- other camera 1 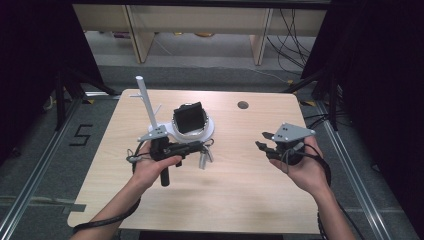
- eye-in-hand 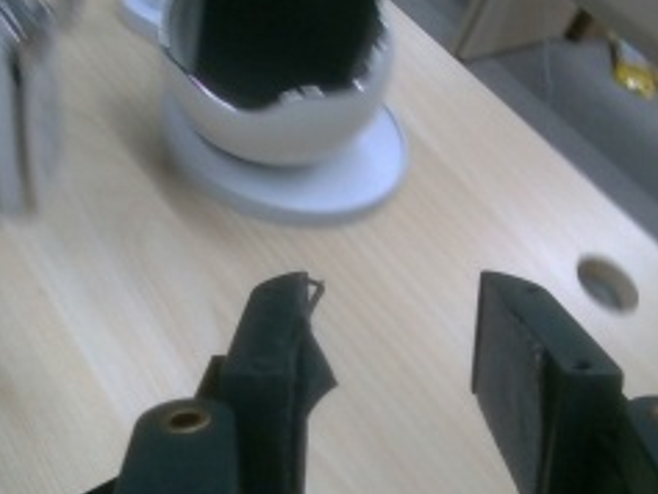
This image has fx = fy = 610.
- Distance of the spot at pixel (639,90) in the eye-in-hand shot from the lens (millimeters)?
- 2135 millimeters
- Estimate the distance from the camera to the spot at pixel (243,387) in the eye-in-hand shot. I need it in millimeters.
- 73 millimeters
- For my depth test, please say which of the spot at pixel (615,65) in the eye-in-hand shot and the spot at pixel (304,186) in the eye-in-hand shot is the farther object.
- the spot at pixel (615,65) in the eye-in-hand shot
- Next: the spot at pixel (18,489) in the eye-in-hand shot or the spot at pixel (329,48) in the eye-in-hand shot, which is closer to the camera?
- the spot at pixel (18,489) in the eye-in-hand shot
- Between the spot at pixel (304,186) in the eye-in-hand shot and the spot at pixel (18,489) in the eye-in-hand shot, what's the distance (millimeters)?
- 218 millimeters
